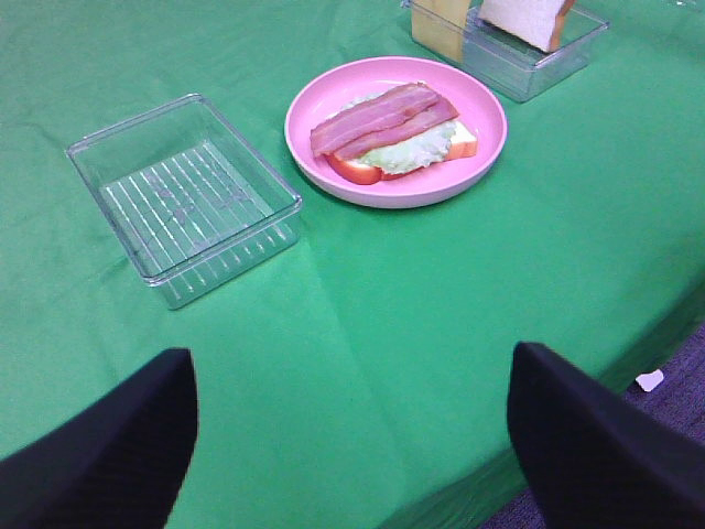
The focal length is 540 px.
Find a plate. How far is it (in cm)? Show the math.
Position in the image: (432, 184)
Edges: (285, 132), (506, 132)
Size in the image = 506 - 285 = 221 px
True size ≈ 20.8 cm
Depth = focal length × true size / size in the image = 540 × 20.8 / 221 = 50.8 cm
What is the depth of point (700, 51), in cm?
63.1
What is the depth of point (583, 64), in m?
0.62
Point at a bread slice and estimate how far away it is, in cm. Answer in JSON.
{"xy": [464, 142], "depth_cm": 51.1}
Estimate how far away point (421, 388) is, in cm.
37.9
